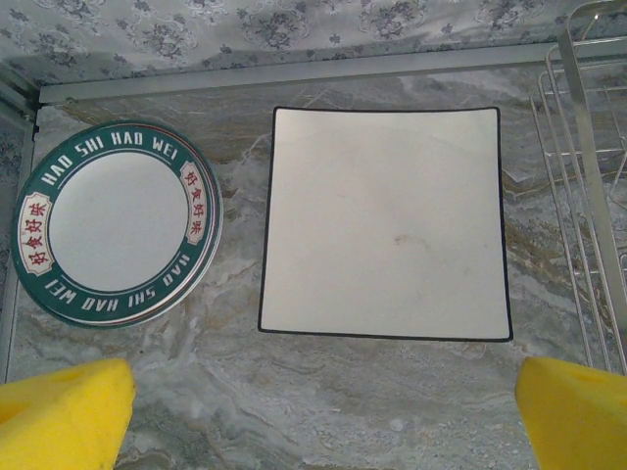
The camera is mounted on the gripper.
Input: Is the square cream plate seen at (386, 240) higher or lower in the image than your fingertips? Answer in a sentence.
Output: In the image, the square cream plate seen at (386, 240) appears higher than the fingertips.
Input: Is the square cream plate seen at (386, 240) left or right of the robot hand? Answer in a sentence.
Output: The lateral correction needed for the square cream plate seen at (386, 240) is to the right.
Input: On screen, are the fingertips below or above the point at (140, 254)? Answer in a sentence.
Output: The fingertips appear below the point at (140, 254) in the image.
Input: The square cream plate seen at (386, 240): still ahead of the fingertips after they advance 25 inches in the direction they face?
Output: No.
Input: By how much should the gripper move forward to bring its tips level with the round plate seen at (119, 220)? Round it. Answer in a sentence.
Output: Moving straight along its axis, the tool tip reaches the level of the round plate seen at (119, 220) after 0.25 metres.
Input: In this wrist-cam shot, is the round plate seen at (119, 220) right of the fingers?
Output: No.
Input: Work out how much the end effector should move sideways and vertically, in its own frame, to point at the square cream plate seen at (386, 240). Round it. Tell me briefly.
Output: You'd move 0.06 metres right and 0.09 metres down.
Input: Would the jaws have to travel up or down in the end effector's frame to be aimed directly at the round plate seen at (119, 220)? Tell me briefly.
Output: Move the gripper down.
